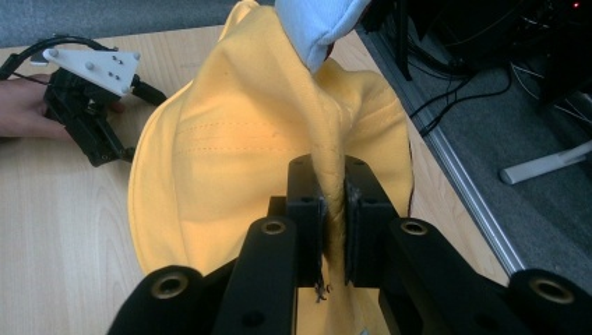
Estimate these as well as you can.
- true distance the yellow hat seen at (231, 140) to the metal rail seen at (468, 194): 1295 millimetres
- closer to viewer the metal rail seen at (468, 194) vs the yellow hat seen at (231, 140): the yellow hat
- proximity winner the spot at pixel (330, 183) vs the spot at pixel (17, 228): the spot at pixel (330, 183)
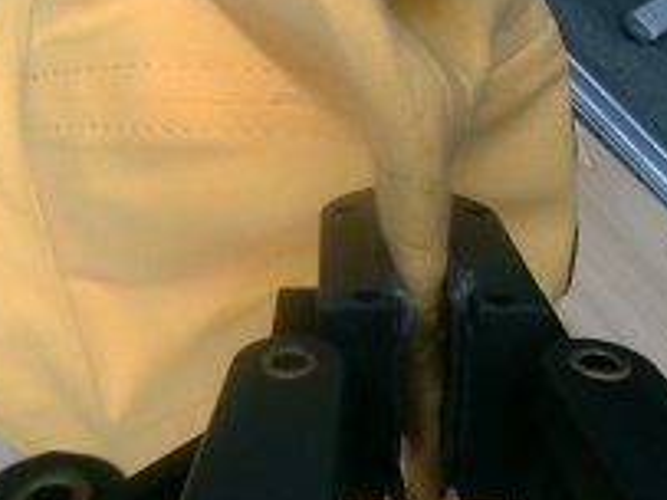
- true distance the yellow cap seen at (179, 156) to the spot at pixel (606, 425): 97 millimetres
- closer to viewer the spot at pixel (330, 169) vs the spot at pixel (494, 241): the spot at pixel (494, 241)
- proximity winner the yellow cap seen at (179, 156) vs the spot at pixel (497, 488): the spot at pixel (497, 488)
